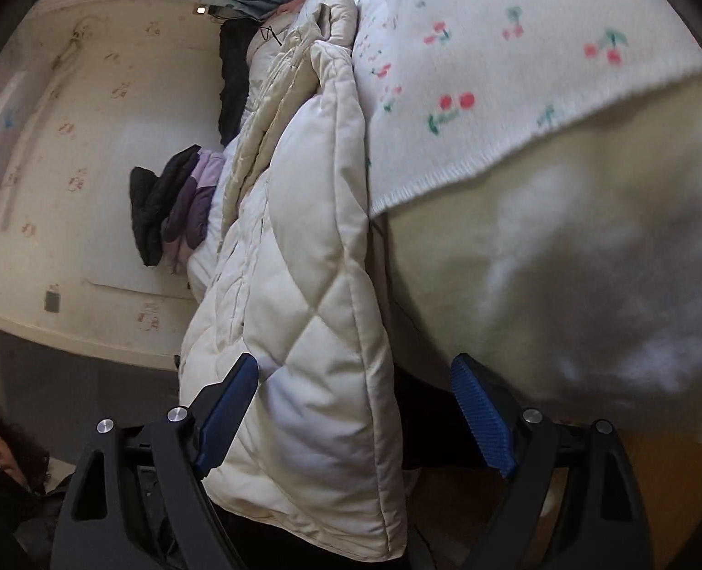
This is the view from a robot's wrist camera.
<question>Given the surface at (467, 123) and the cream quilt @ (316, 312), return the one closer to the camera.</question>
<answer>The surface at (467, 123)</answer>
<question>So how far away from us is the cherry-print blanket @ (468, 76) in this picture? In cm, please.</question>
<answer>7.6 cm</answer>
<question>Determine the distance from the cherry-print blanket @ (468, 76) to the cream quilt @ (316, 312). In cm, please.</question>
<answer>11.3 cm</answer>
